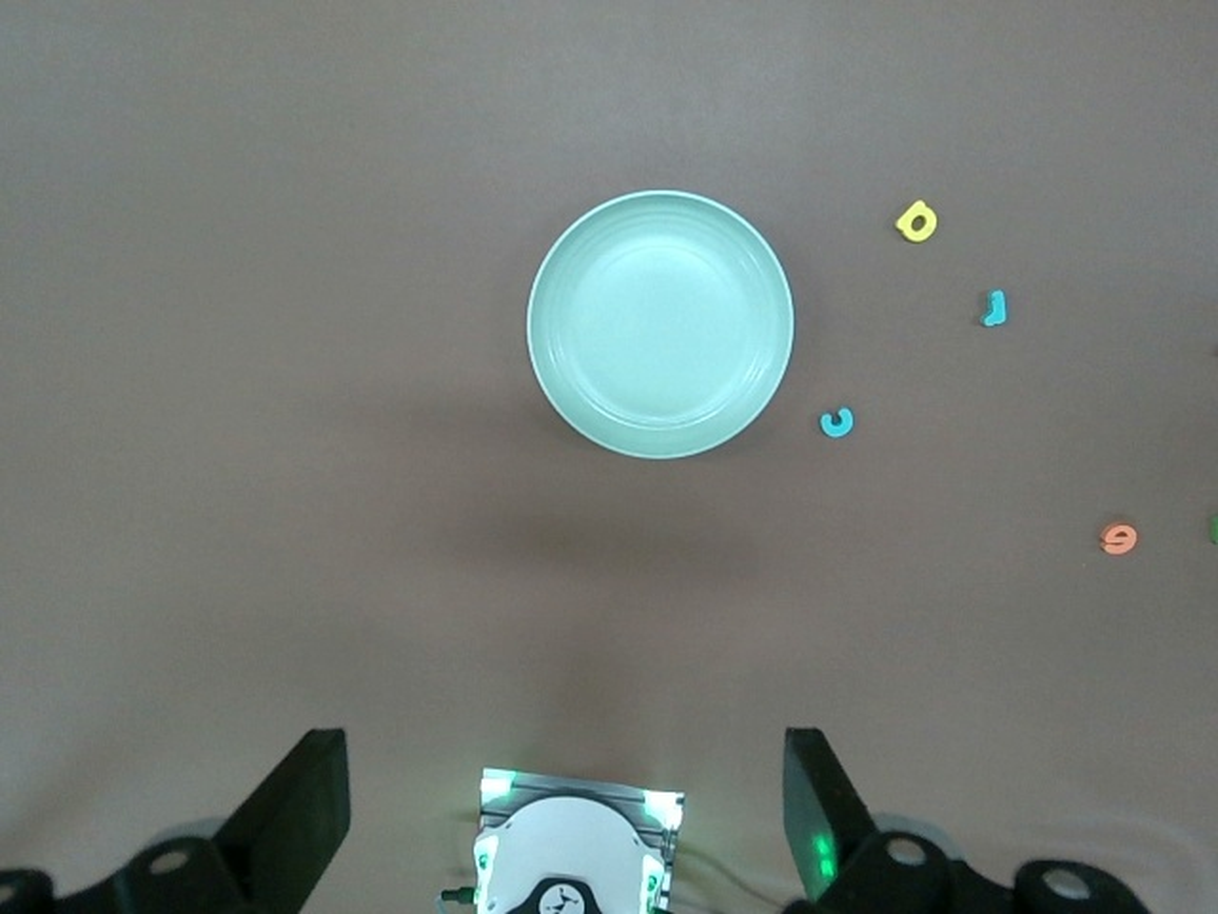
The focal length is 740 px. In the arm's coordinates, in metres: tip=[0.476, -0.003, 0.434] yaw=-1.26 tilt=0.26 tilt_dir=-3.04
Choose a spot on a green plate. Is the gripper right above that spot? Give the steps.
Green plate: pixel (661, 318)
Where the gripper would land: (630, 360)
Gap right in the image ~ 0.023 m
Gap up in the image ~ 0.030 m
Image right, in the arm's axes = (cos(yaw), sin(yaw)) = (cos(-1.26), sin(-1.26)) = (0.306, -0.952)
Image up, in the arm's axes = (-sin(yaw), cos(yaw)) = (0.952, 0.306)
Move = gap right * image right + gap up * image up = 0.023 * (0.306, -0.952) + 0.030 * (0.952, 0.306) = (0.036, -0.013) m
Target = tip + move = (0.476, -0.003) + (0.036, -0.013) = (0.512, -0.016) m
Length of the move = sqrt(0.036**2 + (-0.013)**2) = 0.038 m
Lined up (within 0.02 m)? 0.038 >= 0.02, so no
